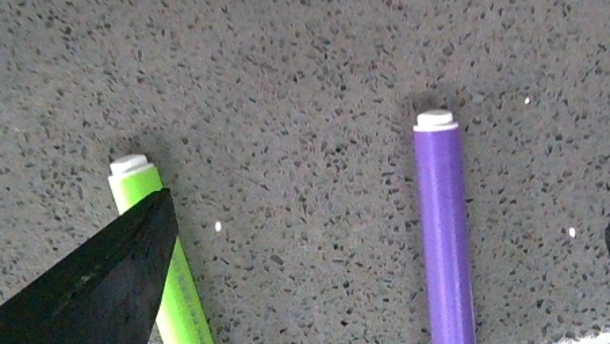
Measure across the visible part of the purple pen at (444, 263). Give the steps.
Physical size ≈ 1.4 cm
Endpoints: (425, 265), (468, 262)
Size in pixels = √((468 − 425)² + (265 − 262)²) = 43 px
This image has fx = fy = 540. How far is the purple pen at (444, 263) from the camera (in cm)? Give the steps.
Distance from the camera = focal length × physical size / size in pixels = 540 × 1.4 / 43 = 17.6 cm
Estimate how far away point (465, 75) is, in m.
0.188
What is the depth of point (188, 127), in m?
0.184
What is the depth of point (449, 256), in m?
0.175
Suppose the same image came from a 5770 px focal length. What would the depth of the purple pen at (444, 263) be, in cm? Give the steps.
Distance from the camera = focal length × physical size / size in pixels = 5770 × 1.4 / 43 = 187.9 cm
